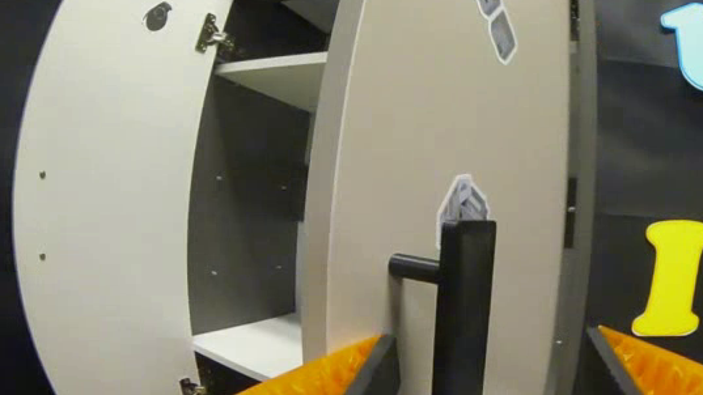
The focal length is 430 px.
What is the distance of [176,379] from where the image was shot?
0.520m

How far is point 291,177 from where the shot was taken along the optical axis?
76.0 cm

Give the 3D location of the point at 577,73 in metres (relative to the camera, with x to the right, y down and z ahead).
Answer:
(0.184, -0.116, 0.294)

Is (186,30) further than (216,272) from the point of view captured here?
No

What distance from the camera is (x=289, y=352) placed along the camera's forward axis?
57.8cm

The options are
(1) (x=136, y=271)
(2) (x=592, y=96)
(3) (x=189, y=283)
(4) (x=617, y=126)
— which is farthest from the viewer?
(4) (x=617, y=126)

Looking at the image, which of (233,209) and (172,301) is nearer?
(172,301)

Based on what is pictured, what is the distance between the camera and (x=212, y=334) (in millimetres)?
597

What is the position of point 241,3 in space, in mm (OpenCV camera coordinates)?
(-194, -327, 579)

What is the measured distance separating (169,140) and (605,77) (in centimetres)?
85.4

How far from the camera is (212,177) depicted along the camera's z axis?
602 millimetres

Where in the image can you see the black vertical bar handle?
(460, 355)

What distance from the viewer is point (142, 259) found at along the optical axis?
0.492 metres

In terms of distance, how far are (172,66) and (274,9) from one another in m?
0.244

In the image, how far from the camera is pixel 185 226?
1.817 ft

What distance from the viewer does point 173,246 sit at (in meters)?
0.537

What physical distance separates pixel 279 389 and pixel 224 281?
556mm

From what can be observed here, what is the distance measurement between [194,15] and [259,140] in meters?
0.256
